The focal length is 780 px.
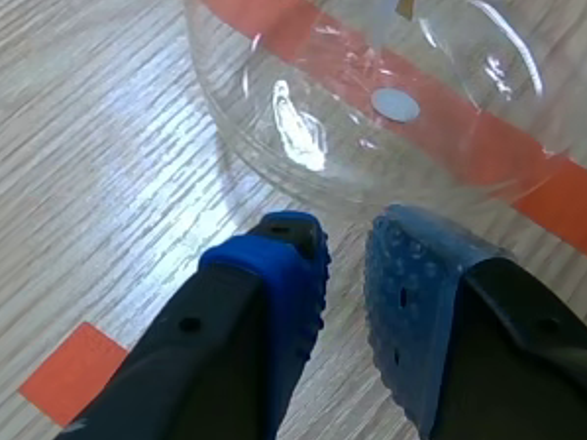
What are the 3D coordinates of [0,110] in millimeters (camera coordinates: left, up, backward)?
(74, 28, -195)

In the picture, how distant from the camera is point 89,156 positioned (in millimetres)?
187

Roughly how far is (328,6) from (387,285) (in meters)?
0.09

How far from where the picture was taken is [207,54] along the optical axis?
0.20m

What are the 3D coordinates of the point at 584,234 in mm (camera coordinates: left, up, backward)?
(-64, -3, -172)

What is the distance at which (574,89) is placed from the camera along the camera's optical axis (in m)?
0.19

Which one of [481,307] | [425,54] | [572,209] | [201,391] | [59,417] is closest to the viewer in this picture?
[201,391]

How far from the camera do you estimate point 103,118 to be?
192mm

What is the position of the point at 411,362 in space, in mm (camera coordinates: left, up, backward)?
(-21, -26, -139)

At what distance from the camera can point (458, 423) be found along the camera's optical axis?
0.417ft

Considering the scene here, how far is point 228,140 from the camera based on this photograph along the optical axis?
0.19 meters

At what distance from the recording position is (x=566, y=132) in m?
0.18

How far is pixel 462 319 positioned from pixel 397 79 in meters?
0.09

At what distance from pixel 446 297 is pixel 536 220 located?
0.197 ft

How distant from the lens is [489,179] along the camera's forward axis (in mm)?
178

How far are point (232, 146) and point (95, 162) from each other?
0.03 m

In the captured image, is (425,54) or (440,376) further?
(425,54)

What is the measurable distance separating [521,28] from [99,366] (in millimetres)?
136

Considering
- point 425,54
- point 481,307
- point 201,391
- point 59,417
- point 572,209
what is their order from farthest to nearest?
point 425,54 → point 572,209 → point 59,417 → point 481,307 → point 201,391

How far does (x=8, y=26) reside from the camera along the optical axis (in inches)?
8.27

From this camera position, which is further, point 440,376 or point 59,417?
point 59,417

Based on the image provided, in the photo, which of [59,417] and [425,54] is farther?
[425,54]

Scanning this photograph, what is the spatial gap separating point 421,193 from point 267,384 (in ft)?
0.22
